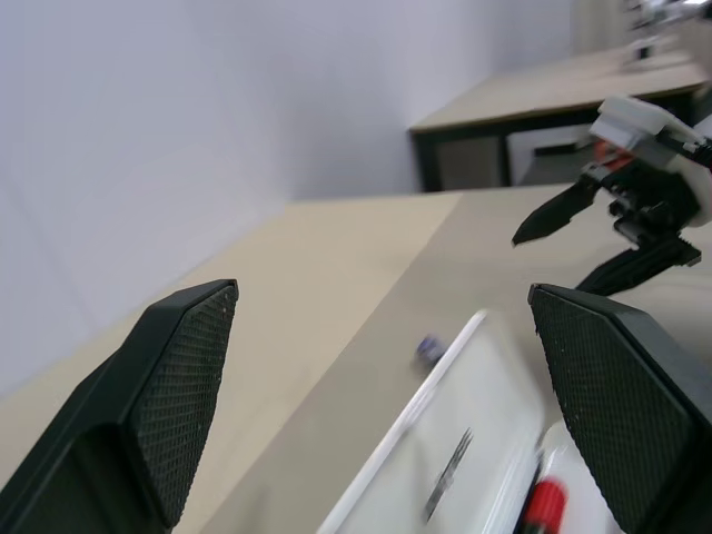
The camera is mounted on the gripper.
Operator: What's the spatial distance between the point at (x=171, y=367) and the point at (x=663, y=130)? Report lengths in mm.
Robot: Around 295mm
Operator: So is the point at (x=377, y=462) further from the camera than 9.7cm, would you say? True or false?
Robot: True
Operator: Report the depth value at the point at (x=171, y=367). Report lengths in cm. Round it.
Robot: Around 7cm
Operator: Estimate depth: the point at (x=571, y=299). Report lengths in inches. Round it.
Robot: Around 3in
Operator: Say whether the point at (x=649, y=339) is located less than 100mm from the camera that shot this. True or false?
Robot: True
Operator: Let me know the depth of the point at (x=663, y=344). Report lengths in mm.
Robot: Around 67mm
